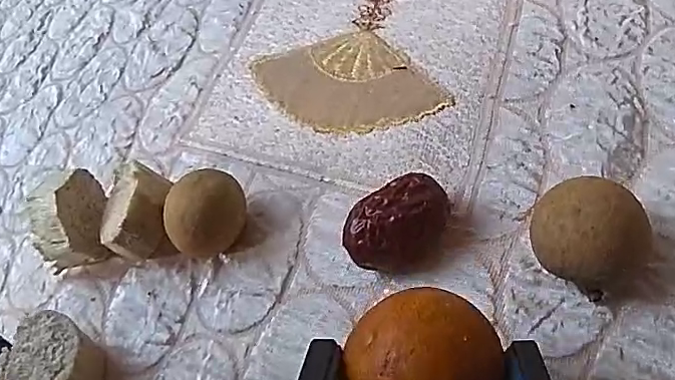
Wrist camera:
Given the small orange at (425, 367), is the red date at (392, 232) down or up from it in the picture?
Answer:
Up.
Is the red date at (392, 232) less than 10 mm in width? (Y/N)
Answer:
N.
